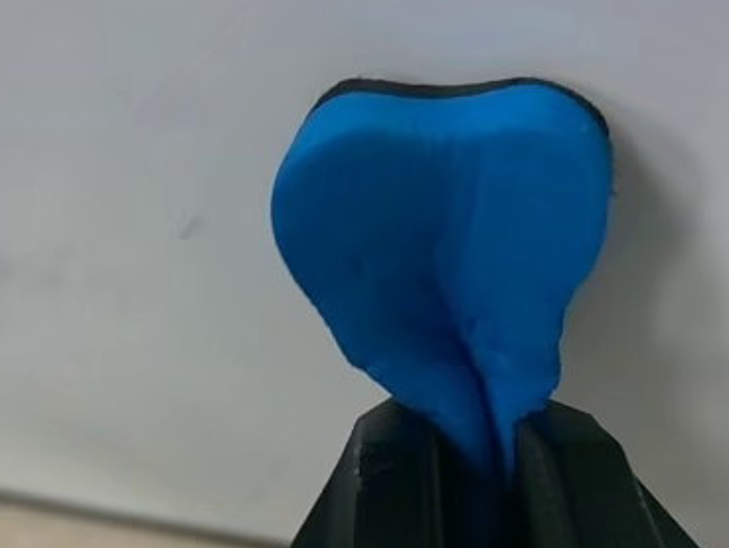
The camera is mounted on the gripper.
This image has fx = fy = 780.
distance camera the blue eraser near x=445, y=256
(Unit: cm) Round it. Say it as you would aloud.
Eight centimetres.
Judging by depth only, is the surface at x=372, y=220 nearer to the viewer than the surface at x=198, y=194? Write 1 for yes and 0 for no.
1
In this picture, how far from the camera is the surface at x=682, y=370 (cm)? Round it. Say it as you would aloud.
Eleven centimetres.
